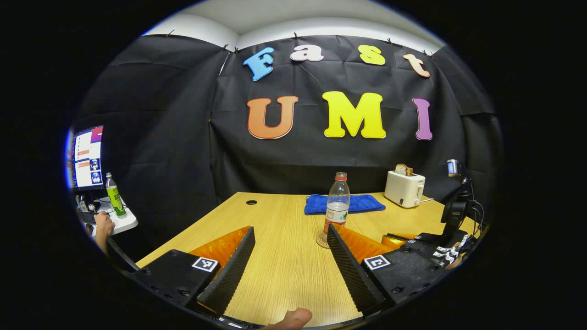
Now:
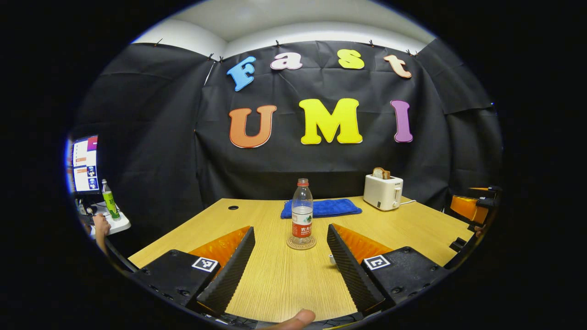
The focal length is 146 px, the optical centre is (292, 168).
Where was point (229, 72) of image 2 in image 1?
[246, 62]
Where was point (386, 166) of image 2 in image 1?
[408, 163]
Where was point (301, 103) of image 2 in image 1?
[324, 95]
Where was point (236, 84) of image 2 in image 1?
[254, 73]
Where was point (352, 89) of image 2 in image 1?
[375, 84]
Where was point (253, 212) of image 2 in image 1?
[274, 208]
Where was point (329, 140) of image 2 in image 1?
[353, 134]
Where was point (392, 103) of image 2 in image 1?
[414, 100]
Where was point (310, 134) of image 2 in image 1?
[333, 126]
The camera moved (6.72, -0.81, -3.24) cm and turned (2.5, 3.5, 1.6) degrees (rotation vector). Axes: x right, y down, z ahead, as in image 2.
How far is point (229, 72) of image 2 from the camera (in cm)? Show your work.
Same point in image 1: (246, 62)
Lens distortion: too large to triangulate
Depth: about 80.4 cm
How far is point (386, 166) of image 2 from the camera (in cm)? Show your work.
Same point in image 1: (408, 163)
Lens distortion: too large to triangulate
Depth: about 70.5 cm
